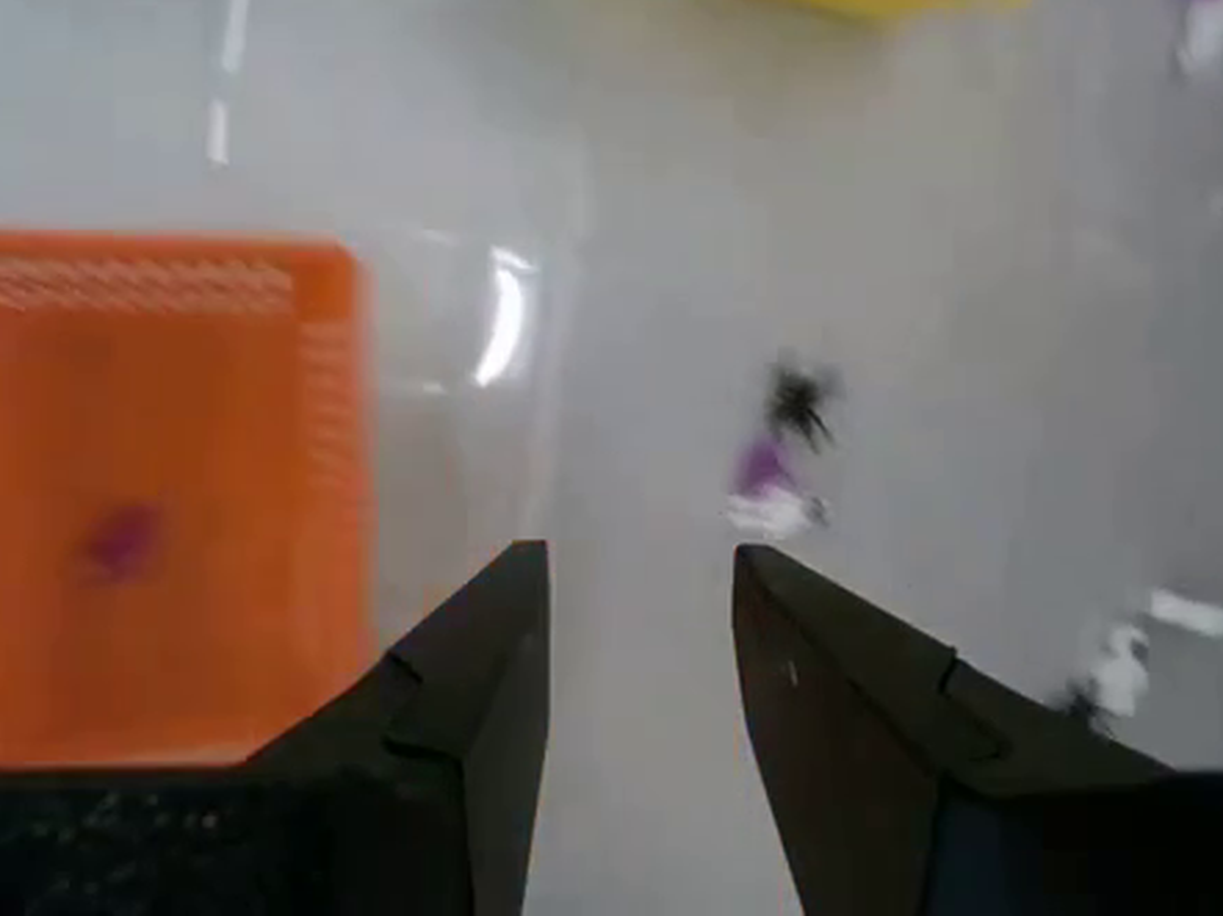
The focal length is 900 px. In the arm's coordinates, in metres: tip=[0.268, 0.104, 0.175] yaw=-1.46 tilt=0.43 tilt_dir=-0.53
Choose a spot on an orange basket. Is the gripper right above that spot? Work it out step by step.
Orange basket: pixel (89, 485)
Going straight down, the gripper lands at: (446, 481)
Gap right in the image ≈ -0.102 m
Gap up in the image ≈ 0.001 m
Image right, in the arm's axes = (cos(yaw), sin(yaw)) = (cos(-1.46), sin(-1.46)) = (0.111, -0.994)
Image up, in the arm's axes = (-sin(yaw), cos(yaw)) = (0.994, 0.111)
Move = gap right × image right + gap up × image up = -0.102 × (0.111, -0.994) + 0.001 × (0.994, 0.111) = (-0.010, 0.101) m
Goal = tip + move = (0.268, 0.104) + (-0.010, 0.101) = (0.258, 0.205) m
Distance to move = √((-0.010)² + 0.101²) = 0.101 m
Lined up (within 0.02 m)? 0.101 ≥ 0.02, so no
